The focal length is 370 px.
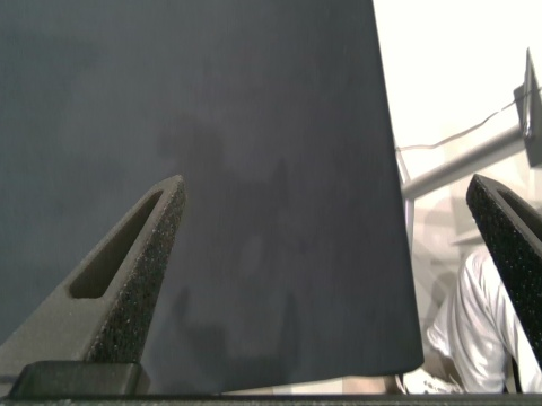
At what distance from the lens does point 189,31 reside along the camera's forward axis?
0.419m

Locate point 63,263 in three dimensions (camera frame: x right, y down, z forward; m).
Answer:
(-0.180, 0.053, 0.330)

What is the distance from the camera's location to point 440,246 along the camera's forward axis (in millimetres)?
1261

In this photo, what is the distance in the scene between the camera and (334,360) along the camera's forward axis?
1.178 ft

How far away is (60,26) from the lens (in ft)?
1.265

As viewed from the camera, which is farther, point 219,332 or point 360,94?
point 360,94

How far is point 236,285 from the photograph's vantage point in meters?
0.358

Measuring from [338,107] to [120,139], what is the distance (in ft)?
0.805

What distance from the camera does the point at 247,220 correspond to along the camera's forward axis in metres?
0.378

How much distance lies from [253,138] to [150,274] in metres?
0.320

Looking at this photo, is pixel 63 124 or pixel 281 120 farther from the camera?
pixel 281 120

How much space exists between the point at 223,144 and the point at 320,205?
0.123m

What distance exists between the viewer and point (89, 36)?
390mm

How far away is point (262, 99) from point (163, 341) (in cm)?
27.0

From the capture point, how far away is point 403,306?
1.281 ft

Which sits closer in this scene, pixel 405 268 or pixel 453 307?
pixel 405 268

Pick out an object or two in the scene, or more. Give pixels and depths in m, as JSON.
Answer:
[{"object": "metal stand", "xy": [514, 134], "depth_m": 0.694}]

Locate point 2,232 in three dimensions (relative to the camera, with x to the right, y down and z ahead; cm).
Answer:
(-22.8, 2.6, 32.5)
